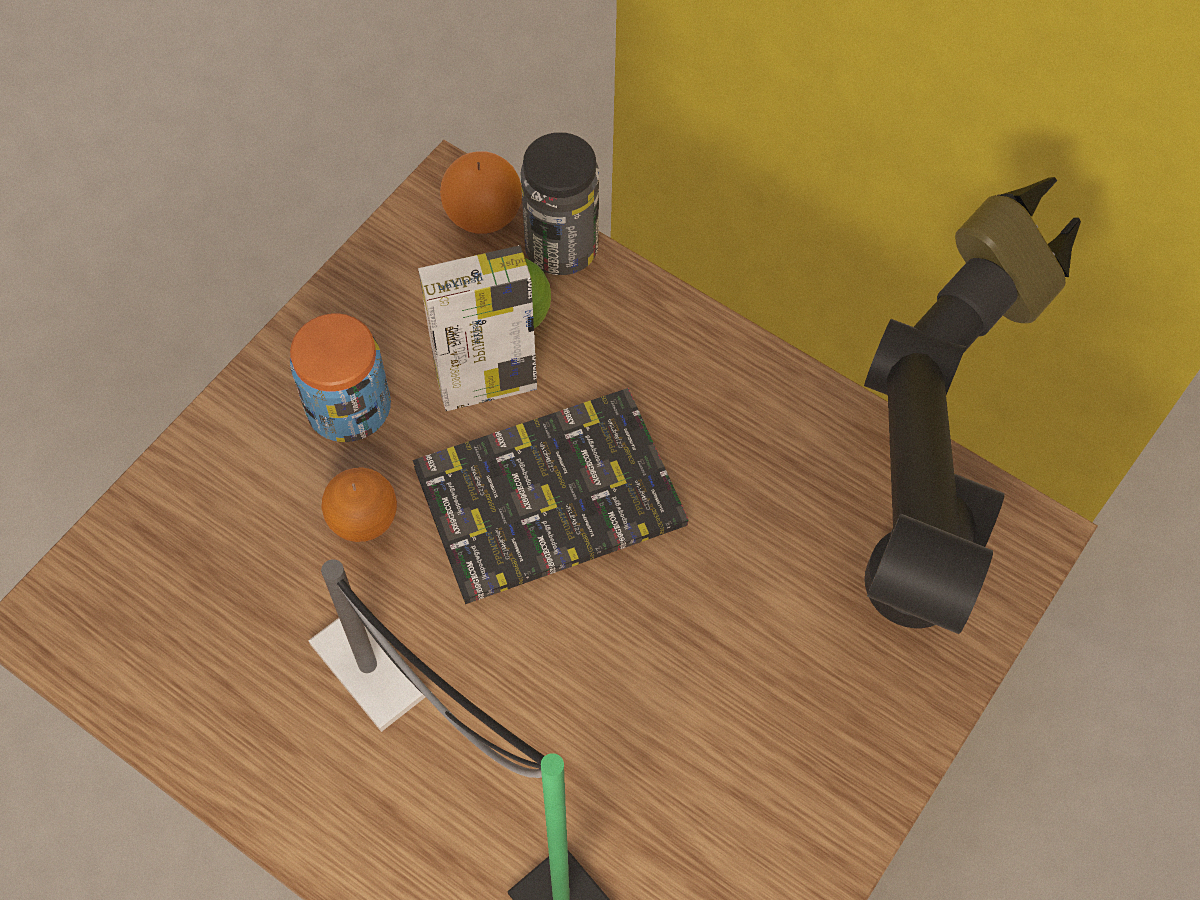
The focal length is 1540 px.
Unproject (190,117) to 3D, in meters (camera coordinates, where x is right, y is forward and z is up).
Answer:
(-0.736, 2.762, 0.598)

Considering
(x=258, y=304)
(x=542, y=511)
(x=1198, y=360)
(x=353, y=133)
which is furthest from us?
(x=353, y=133)

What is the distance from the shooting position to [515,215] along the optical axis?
1.549m

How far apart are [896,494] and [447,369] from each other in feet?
1.422

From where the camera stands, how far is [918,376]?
4.417ft

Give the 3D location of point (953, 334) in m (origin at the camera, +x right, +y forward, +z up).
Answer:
(0.322, 1.401, 0.105)

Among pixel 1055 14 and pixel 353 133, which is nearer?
pixel 1055 14

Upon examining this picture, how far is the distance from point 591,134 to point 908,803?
171.2 cm

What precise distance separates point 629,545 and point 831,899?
0.356m

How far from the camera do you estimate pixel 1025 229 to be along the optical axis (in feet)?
4.663

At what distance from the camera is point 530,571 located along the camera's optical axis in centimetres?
138.1

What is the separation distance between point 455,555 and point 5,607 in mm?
405

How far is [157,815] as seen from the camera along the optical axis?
2.184m

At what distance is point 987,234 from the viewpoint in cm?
140.9

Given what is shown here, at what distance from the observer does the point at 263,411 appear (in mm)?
1470

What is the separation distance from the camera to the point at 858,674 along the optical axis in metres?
1.354

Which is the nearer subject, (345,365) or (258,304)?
(345,365)
